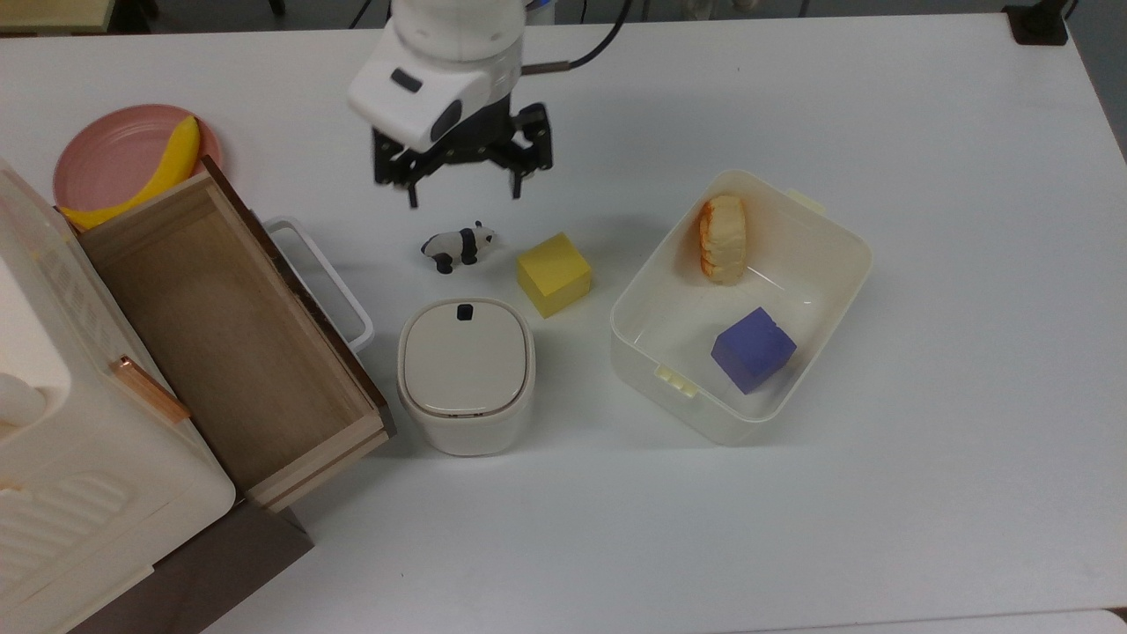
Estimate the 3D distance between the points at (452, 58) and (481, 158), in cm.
14.1
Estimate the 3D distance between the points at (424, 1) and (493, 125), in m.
0.133
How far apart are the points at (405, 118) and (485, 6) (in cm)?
8.8
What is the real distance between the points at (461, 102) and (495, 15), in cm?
6.3
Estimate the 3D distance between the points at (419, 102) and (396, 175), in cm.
16.2
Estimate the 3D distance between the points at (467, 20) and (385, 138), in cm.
16.1
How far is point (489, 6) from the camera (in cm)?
46.4
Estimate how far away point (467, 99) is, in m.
0.519
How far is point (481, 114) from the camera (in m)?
0.559
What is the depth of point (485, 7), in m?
0.463
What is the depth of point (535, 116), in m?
0.630
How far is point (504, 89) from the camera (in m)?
0.542
